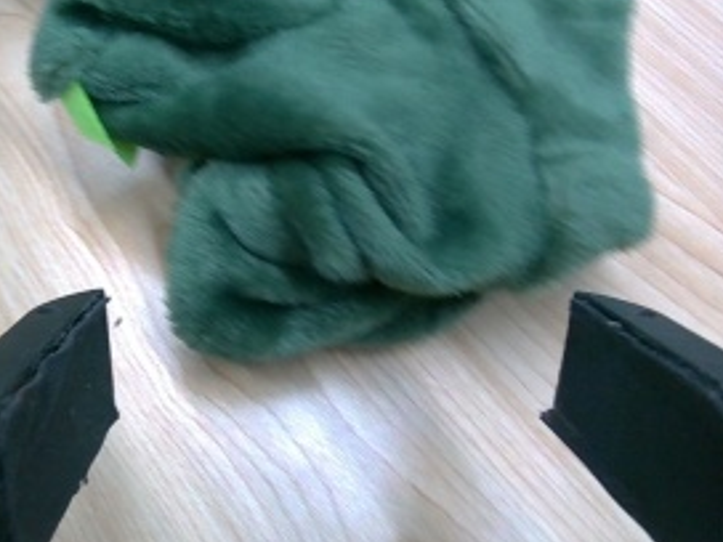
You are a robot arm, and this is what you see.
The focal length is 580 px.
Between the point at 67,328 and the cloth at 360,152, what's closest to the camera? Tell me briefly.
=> Should be the point at 67,328.
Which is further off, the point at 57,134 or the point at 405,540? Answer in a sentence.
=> It's the point at 57,134.
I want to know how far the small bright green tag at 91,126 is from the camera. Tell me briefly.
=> Roughly 12.3 centimeters from the viewpoint.
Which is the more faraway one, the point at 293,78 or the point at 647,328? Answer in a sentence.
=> It would be the point at 293,78.
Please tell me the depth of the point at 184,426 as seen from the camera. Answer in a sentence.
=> Its depth is about 12.8 centimeters.
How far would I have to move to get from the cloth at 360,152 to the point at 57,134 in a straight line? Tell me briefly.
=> Looks like 10.1 centimeters.
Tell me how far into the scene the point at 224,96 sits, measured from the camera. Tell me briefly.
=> Maybe 11.3 centimeters.
